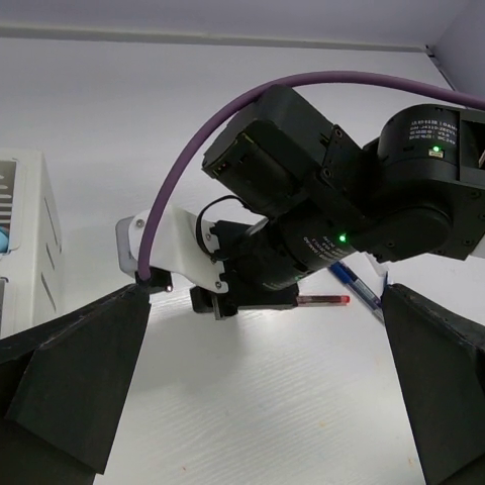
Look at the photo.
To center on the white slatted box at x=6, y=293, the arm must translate left.
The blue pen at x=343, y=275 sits 49.0cm from the camera.
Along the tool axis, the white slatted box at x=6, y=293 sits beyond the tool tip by 4.8cm.
